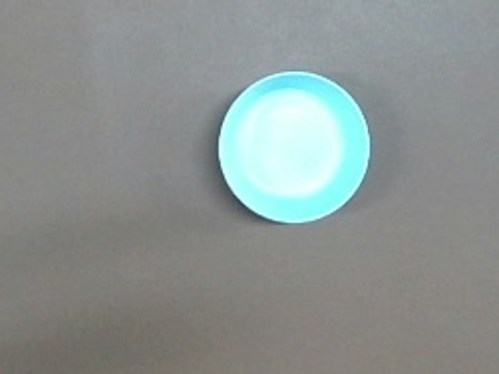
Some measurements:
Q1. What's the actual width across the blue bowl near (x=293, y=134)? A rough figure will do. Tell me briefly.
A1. The blue bowl near (x=293, y=134) is roughly 121 millimetres across.

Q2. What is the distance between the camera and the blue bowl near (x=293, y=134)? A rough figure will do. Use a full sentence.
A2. The blue bowl near (x=293, y=134) has a depth from the camera of 641 millimetres.

